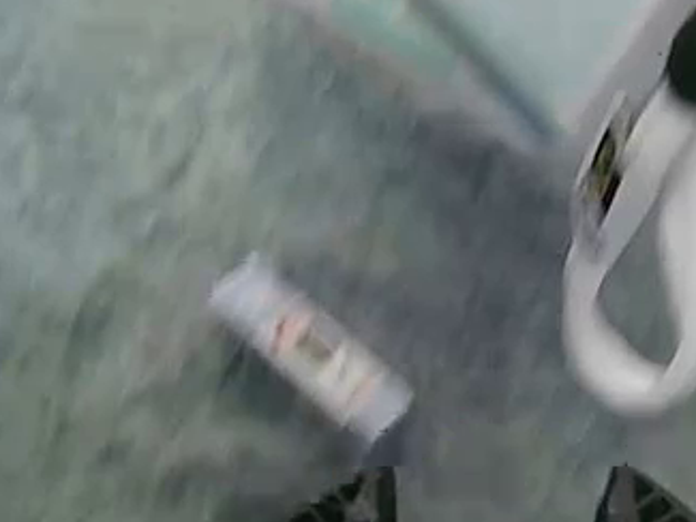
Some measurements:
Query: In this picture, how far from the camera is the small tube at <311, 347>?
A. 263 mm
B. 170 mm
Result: A
